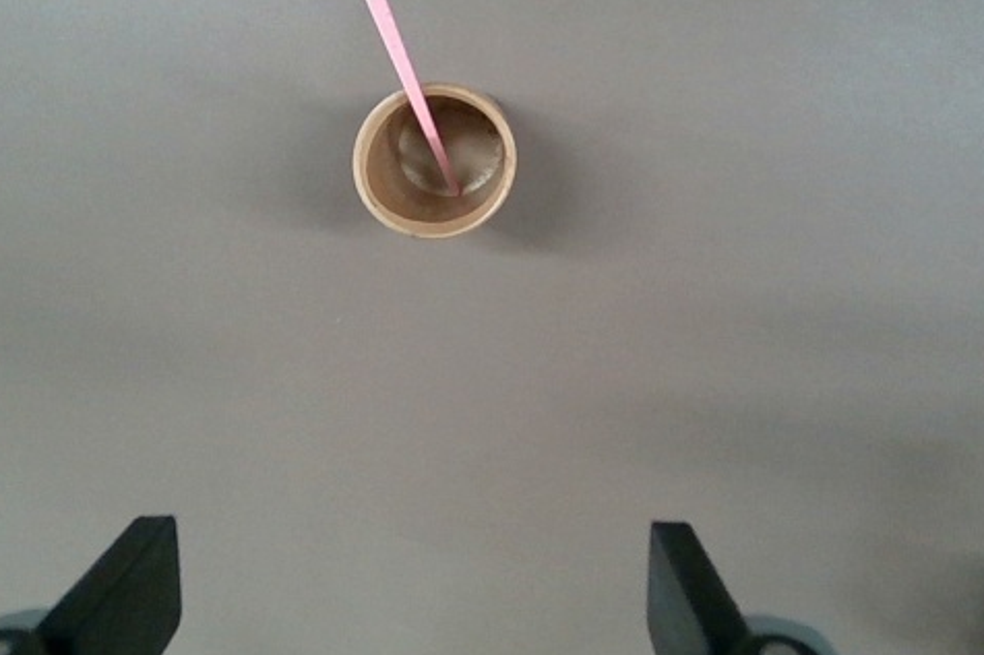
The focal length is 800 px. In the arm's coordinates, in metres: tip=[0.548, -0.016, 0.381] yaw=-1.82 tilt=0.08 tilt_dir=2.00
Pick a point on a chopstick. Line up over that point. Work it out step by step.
Chopstick: at (410, 83)
Going straight down, the gripper lands at: (490, 241)
Gap right in the picture ≈ -0.032 m
Gap up in the picture ≈ 0.100 m
Picture right, in the arm's axes = (cos(yaw), sin(yaw)) = (cos(-1.82), sin(-1.82)) = (-0.247, -0.969)
Picture up, in the arm's axes = (-sin(yaw), cos(yaw)) = (0.969, -0.247)
Move = gap right × picture right + gap up × picture up = -0.032 × (-0.247, -0.969) + 0.100 × (0.969, -0.247) = (0.105, 0.006) m
Goal = tip + move = (0.548, -0.016) + (0.105, 0.006) = (0.653, -0.010) m
Length of the move = √(0.105² + 0.006²) = 0.105 m
Lined up before the move (within 0.02 m)? 0.105 ≥ 0.02, so no
